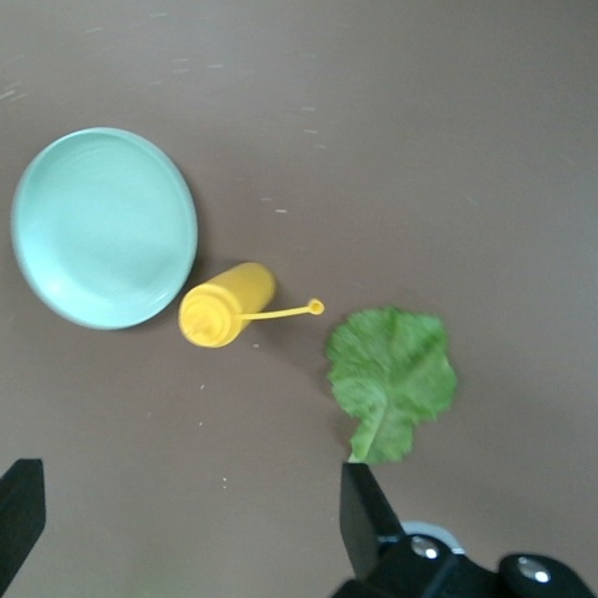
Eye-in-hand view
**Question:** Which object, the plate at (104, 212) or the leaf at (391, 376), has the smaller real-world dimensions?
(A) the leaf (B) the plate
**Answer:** A

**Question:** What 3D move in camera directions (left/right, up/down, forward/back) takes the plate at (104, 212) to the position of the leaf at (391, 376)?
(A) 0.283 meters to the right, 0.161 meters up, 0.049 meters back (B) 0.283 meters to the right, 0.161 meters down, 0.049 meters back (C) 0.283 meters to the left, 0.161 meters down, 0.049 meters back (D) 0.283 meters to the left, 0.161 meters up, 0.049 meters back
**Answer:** B

